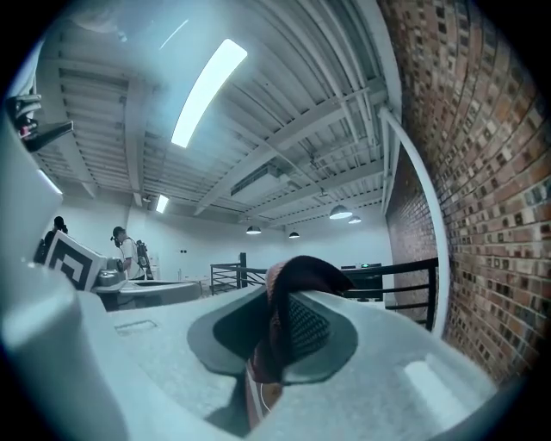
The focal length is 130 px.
From the lens, point (182, 276) is about 12 feet away.
The estimated depth of point (373, 242) from the camera is 15 feet.
From the viewpoint of this photo, point (377, 188) is 12 feet away.
From the viewpoint of this photo, point (371, 196) is 13 feet away.
The straight-line distance between point (377, 188) and point (380, 134) is 9 feet.
